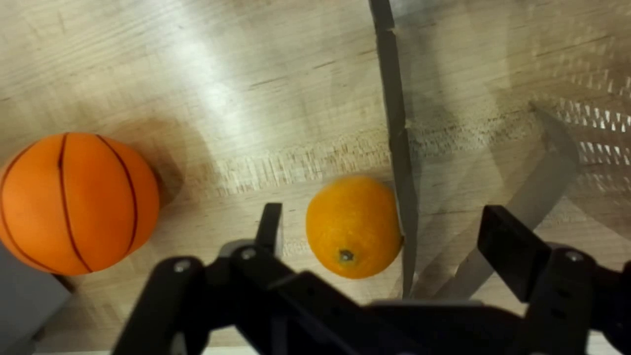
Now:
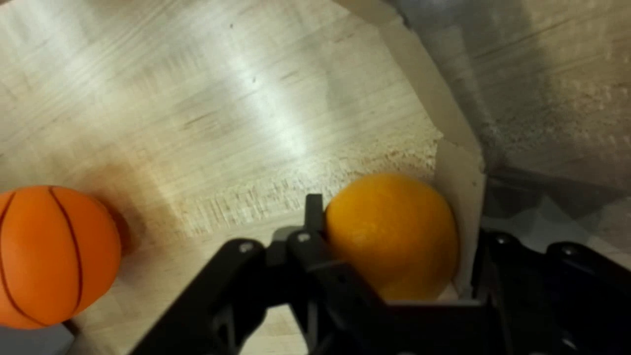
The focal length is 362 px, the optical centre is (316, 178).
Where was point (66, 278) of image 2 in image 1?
[124, 224]
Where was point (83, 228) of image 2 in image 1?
[137, 177]
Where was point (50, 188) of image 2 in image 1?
[98, 136]
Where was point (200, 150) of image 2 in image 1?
[261, 111]
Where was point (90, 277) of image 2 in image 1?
[142, 226]
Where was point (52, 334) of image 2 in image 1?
[49, 291]
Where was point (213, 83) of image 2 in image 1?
[289, 50]
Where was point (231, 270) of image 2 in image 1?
on the gripper
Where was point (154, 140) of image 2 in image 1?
[210, 98]
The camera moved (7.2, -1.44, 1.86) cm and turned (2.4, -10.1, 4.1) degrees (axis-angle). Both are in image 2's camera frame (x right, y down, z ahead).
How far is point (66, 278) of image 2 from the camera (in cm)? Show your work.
Match in image 1: (124, 224)
Lens distortion: small
Without the rotation = (124, 224) rotated by (-2.4, 10.1, -4.1) degrees = (202, 246)
Disparity in x = 202 − 66 = 136 px
Pixels from centre = 202 − 316 = -114 px
Depth = (focal length × move right − pixels from centre × move ahead) / disparity = (362 × 7.2 − (-114) × 1.86) / 136 = (2606.4 − (-212.04)) / 136 = 2818.44 / 136 = 20.7 cm
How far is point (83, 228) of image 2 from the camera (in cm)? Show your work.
Match in image 1: (137, 177)
Lens distortion: small
Without the rotation = (137, 177) rotated by (-2.4, 10.1, -4.1) degrees = (211, 202)
Disparity in x = 211 − 83 = 128 px
Pixels from centre = 211 − 316 = -105 px
Depth = (focal length × move right − pixels from centre × move ahead) / disparity = (362 × 7.2 − (-105) × 1.86) / 128 = (2606.4 − (-195.3)) / 128 = 2801.7 / 128 = 21.9 cm
